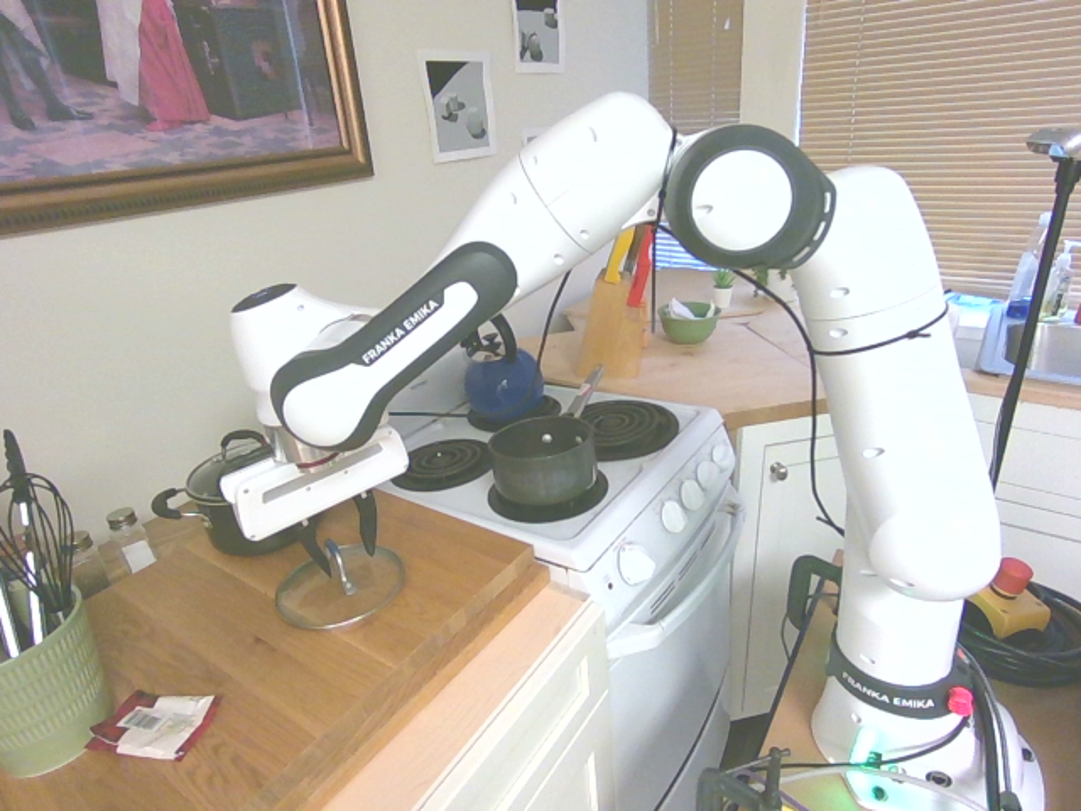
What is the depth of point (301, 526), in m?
0.772
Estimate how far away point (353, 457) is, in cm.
77.9
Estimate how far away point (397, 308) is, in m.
0.563
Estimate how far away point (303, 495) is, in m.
0.754
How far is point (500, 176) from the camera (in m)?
0.579
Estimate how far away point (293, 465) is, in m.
0.736
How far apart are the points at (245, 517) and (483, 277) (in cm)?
38.8
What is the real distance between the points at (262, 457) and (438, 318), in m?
0.296
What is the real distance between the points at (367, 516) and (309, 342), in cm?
24.4
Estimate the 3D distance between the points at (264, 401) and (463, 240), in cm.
28.9
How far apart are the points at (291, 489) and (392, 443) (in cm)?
12.2
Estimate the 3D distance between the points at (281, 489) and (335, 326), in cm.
20.3
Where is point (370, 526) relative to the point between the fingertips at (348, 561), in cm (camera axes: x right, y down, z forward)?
3.0, -4.6, -1.0
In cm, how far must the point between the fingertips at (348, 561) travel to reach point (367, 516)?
6.8
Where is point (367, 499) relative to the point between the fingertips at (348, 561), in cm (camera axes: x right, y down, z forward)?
2.9, -8.1, -2.5
